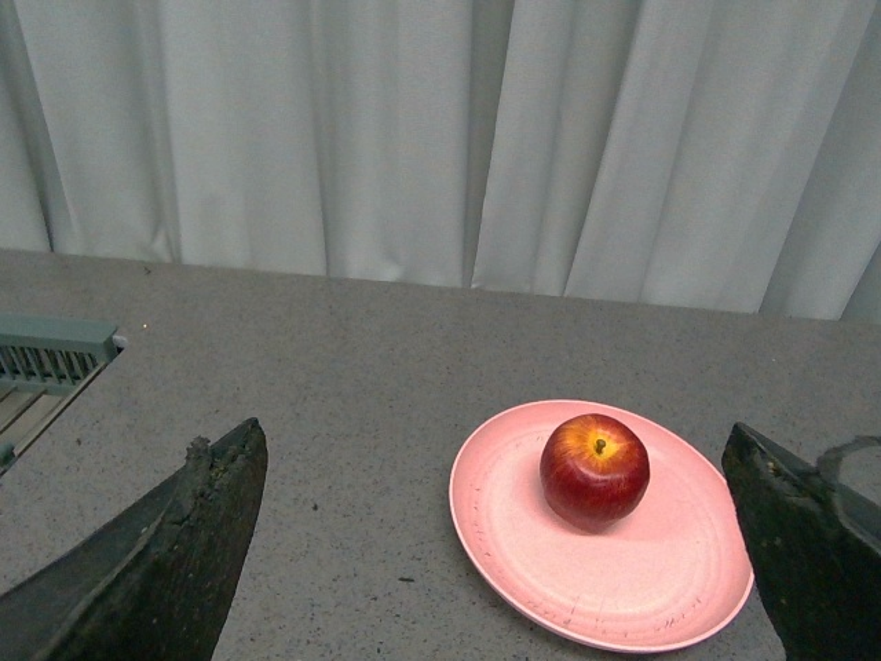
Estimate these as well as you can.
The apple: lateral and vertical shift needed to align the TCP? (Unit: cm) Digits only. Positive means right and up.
10.2, -20.6
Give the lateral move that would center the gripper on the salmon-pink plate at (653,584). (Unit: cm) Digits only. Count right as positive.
14.1
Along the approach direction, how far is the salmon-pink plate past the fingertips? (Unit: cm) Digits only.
16.8
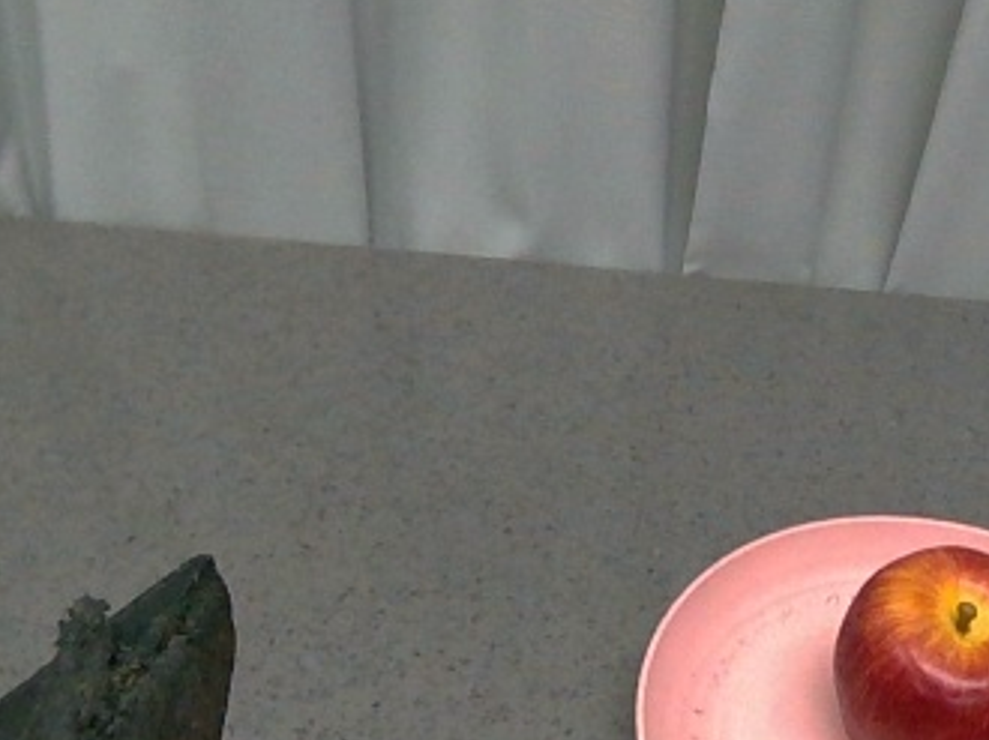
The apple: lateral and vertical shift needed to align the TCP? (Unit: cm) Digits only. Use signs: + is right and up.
10.4, -20.6
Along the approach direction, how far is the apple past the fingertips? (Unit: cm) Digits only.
21.9
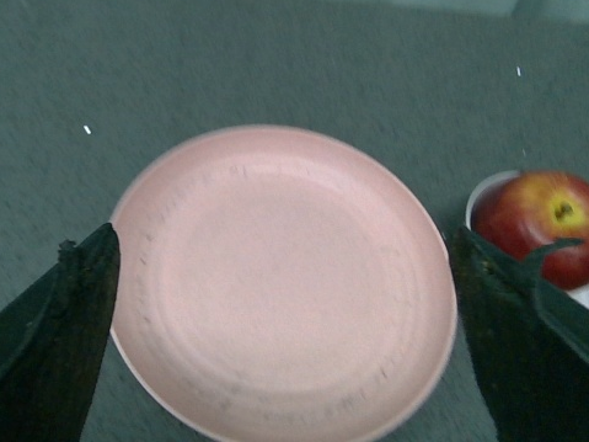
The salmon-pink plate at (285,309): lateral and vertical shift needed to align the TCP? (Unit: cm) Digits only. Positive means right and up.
2.4, -18.1
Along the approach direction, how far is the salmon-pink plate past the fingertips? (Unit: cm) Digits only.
14.8
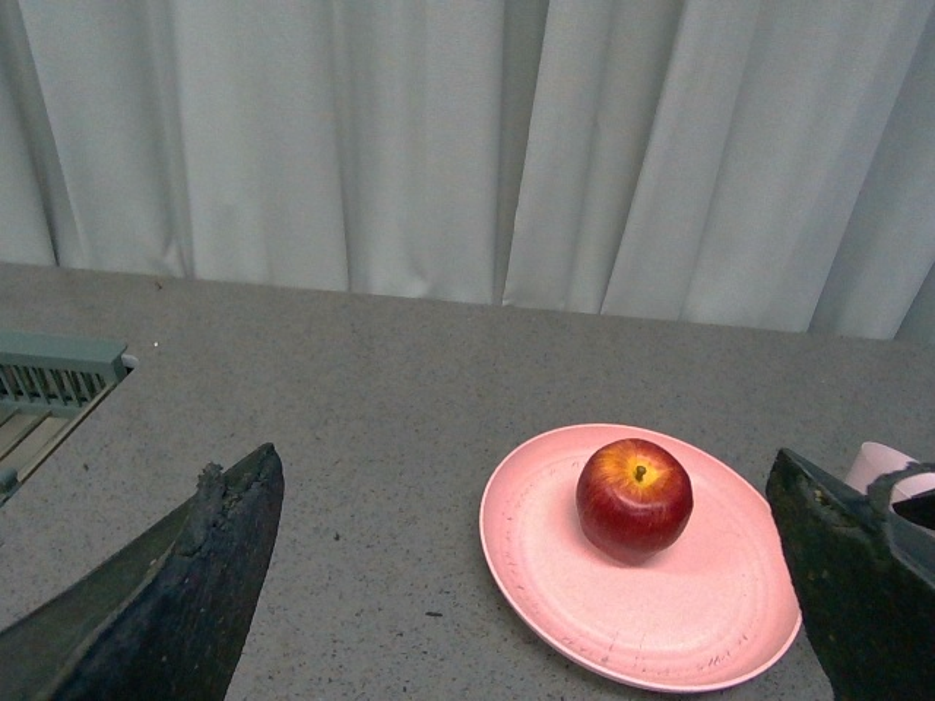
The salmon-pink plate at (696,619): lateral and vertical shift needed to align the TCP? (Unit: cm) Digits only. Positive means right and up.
14.3, -27.7
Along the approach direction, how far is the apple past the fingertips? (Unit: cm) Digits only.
20.9
